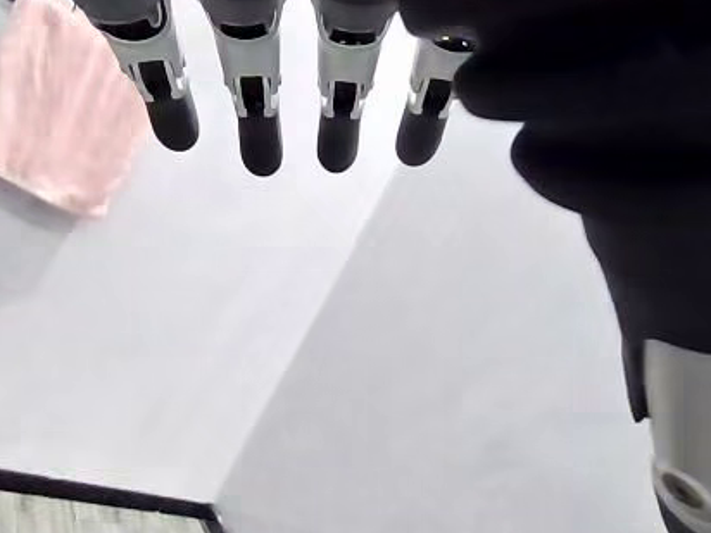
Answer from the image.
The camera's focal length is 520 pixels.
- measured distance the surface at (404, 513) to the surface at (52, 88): 106 cm
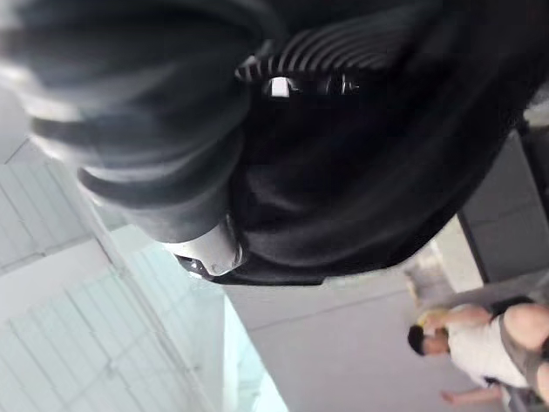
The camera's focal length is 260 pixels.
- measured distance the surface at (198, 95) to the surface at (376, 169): 5 cm
